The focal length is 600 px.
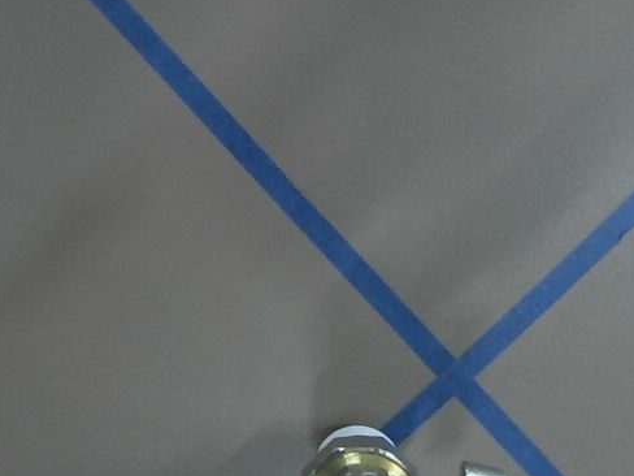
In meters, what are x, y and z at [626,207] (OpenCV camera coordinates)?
(0.117, -0.012, 0.227)

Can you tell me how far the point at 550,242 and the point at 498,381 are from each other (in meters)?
0.057

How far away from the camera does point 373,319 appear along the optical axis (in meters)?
0.231

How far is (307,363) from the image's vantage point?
23.2 centimetres

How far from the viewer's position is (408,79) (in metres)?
0.228

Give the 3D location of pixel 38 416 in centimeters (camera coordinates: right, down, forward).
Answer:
(-10.9, 7.0, 23.6)

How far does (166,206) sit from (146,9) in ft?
0.242

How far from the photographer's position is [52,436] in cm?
23.5

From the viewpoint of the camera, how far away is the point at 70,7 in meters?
0.232

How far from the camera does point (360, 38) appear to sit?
0.749 ft

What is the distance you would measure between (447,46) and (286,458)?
16.9 cm

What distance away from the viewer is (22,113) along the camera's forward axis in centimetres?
23.4

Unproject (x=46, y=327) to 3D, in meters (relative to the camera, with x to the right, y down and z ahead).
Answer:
(-0.105, 0.035, 0.235)

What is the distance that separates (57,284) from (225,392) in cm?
7.7

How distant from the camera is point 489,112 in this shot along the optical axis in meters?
0.227

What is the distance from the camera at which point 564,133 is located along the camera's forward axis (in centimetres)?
22.7

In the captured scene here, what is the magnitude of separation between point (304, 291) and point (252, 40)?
9.6 cm

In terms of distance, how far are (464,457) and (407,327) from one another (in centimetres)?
5.6
